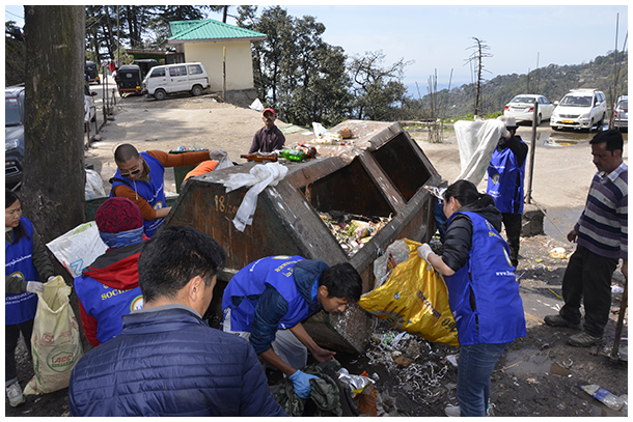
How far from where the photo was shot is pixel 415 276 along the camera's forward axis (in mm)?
2449

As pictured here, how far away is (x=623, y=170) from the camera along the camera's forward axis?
3.06 metres

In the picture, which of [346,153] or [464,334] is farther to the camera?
[346,153]

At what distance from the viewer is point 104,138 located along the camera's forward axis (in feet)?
33.9

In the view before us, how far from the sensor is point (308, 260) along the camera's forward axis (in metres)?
2.13

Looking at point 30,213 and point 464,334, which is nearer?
point 464,334

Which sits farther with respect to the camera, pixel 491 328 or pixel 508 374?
pixel 508 374

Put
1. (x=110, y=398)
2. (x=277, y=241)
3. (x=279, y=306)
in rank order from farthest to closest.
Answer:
(x=277, y=241)
(x=279, y=306)
(x=110, y=398)

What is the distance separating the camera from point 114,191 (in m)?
3.21

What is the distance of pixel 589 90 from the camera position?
628 inches

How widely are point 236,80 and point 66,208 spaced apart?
17064 mm

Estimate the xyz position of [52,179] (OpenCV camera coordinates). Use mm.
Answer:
(-2218, -261, 3406)

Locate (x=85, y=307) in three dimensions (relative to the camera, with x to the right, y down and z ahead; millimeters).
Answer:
(-1293, 541, 2271)

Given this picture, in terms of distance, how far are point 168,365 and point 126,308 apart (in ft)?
4.22

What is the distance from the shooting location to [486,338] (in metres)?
2.18

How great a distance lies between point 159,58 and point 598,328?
2351 centimetres

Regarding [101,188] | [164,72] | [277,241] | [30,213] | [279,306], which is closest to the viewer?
[279,306]

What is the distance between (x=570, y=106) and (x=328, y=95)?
9556mm

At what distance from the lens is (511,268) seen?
229 centimetres

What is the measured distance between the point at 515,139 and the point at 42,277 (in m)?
4.55

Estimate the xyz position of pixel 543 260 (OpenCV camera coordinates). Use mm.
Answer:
(2817, 619, 5039)

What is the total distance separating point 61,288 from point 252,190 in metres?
1.40

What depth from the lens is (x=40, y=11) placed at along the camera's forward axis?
317 centimetres
